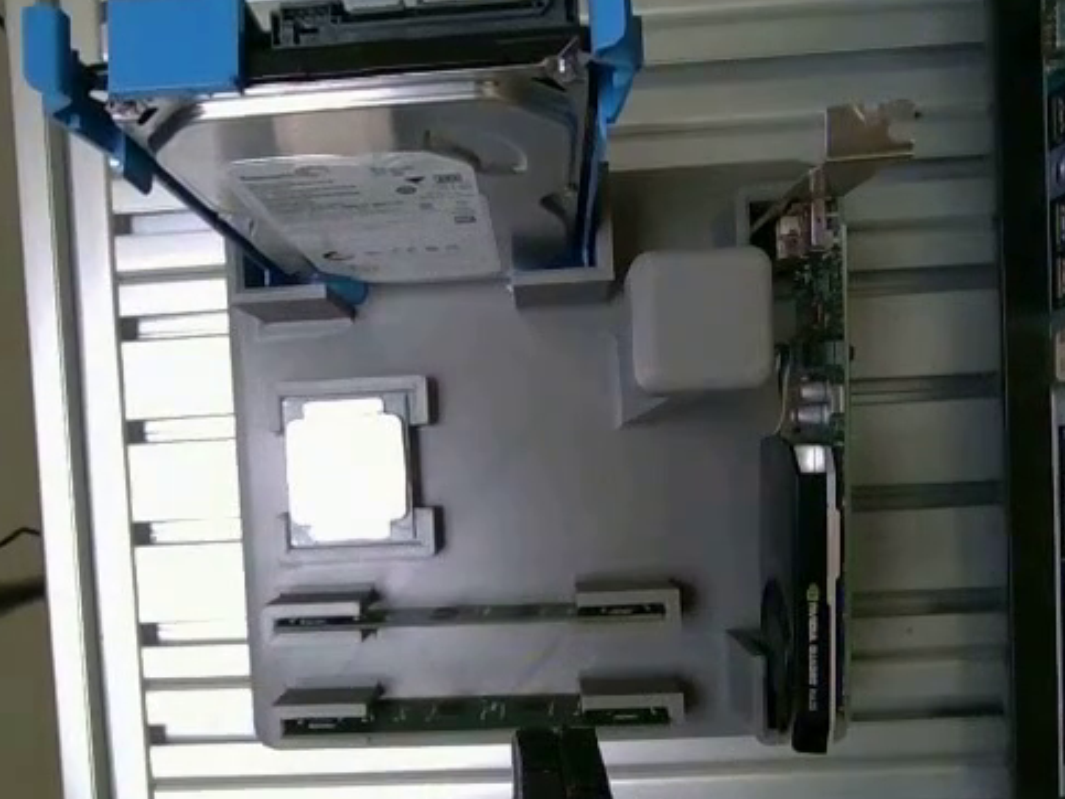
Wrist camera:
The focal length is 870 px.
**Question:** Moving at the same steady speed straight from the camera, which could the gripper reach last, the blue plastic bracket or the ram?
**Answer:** the ram

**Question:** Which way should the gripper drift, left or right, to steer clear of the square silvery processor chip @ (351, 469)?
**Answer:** right

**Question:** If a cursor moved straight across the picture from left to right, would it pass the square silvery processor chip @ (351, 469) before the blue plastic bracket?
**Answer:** yes

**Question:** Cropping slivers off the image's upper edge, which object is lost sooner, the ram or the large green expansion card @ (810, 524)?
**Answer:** the large green expansion card

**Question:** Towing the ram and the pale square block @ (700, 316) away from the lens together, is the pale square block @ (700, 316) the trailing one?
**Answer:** yes

